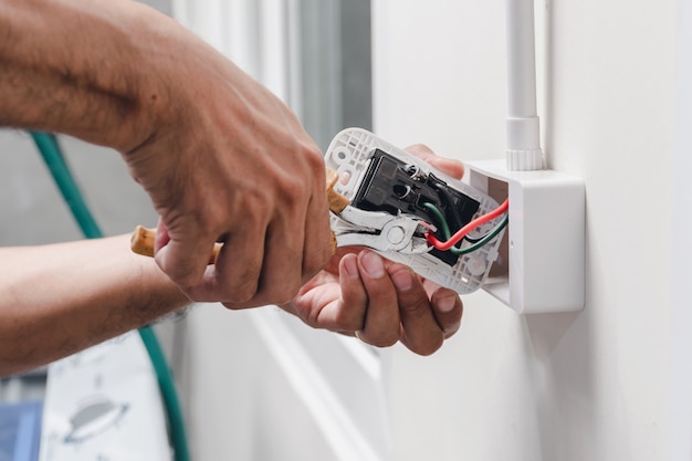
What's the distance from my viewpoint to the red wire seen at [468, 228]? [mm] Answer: 916 mm
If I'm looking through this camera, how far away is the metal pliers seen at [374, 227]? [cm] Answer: 91.9 cm
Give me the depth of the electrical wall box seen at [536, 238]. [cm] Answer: 86.5 cm
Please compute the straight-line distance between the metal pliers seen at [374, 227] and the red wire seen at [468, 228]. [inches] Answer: 2.5 in
